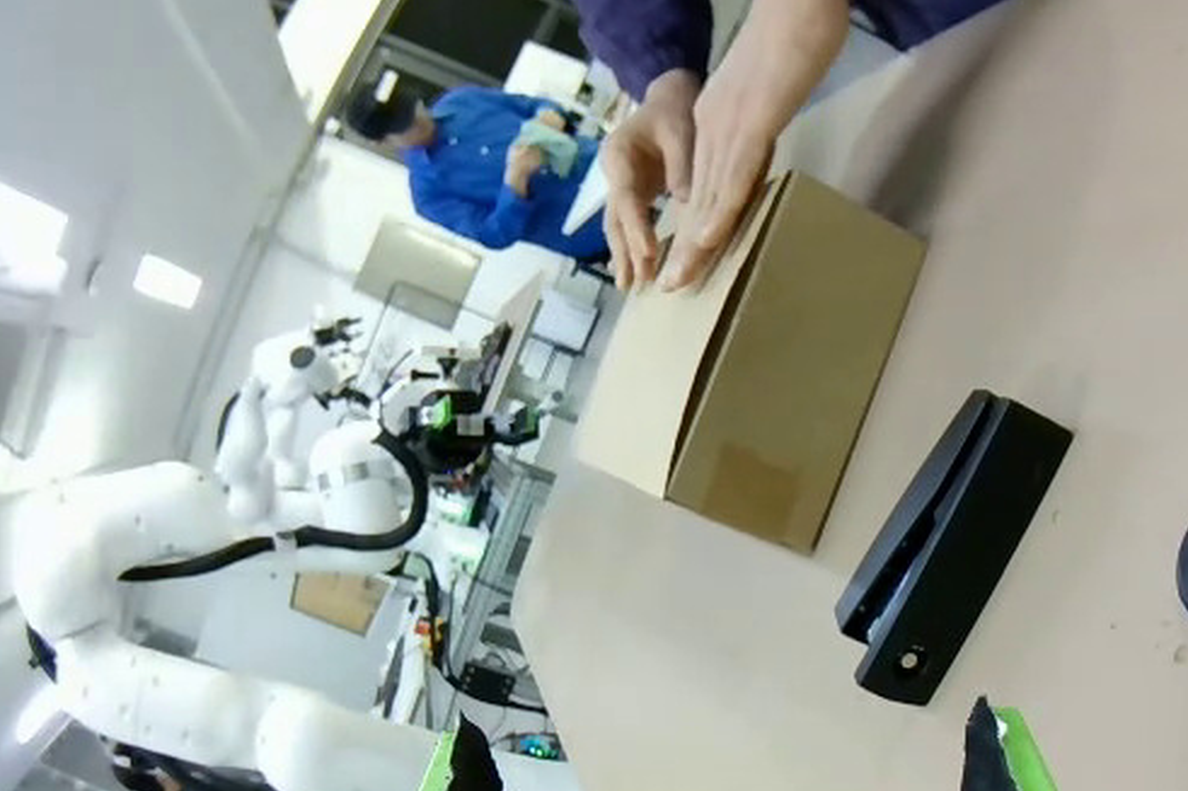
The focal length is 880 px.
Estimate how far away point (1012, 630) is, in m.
0.30
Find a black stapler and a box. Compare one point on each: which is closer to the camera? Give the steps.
Black stapler: pixel (932, 569), depth ≈ 31.9 cm
Box: pixel (731, 393), depth ≈ 44.3 cm
Comparison: 31.9 < 44.3
Closer: black stapler
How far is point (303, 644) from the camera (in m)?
5.38
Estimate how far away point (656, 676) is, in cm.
59.4
